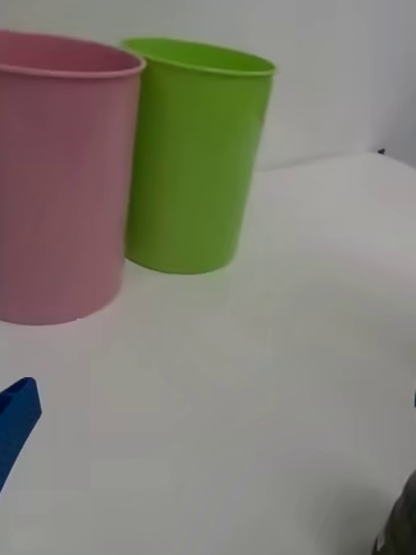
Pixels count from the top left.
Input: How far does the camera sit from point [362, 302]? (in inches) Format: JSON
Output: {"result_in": 22.3}
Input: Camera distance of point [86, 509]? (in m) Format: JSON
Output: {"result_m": 0.323}
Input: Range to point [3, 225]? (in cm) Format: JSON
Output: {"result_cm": 40.6}
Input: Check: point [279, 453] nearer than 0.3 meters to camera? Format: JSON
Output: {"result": false}
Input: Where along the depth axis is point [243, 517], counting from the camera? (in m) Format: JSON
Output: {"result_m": 0.329}
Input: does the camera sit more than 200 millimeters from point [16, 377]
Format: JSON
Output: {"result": true}
